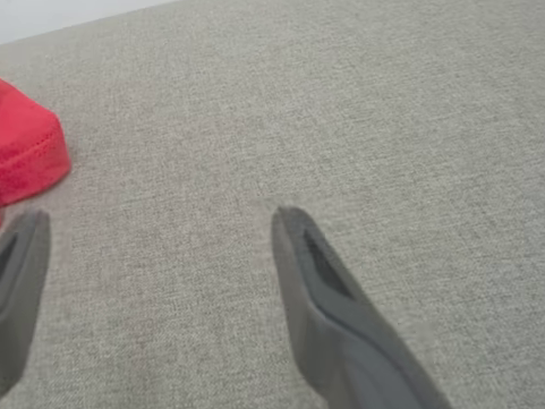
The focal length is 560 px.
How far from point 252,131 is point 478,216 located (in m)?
0.097

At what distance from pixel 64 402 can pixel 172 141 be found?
126 millimetres

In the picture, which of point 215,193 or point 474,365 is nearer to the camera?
point 474,365

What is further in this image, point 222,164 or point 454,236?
point 222,164

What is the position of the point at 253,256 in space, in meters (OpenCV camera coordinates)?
(-0.007, 0.018, 0.191)

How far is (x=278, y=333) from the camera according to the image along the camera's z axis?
0.556 ft

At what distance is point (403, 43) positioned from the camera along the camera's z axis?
294 mm

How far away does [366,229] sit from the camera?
0.646ft

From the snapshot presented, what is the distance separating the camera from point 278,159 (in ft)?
0.747

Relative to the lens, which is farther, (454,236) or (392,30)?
(392,30)

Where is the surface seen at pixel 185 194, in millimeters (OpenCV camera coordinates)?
(-34, -4, 216)

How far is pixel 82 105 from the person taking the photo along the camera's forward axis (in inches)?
10.96

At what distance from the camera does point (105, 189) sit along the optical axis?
0.728 feet

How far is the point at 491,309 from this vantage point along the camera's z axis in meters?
0.172

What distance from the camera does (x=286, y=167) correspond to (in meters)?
0.224

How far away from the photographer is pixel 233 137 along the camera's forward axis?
24.1 centimetres

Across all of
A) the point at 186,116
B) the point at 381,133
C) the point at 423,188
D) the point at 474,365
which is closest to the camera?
the point at 474,365

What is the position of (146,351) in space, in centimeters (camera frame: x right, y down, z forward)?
(-3.8, 4.6, 16.7)

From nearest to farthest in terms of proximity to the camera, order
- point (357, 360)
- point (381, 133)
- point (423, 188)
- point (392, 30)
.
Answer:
point (357, 360) < point (423, 188) < point (381, 133) < point (392, 30)

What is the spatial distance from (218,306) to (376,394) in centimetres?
10.9

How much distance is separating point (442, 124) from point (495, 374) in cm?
11.2

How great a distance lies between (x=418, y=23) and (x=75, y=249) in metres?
0.221

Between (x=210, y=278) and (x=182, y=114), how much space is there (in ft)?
0.336
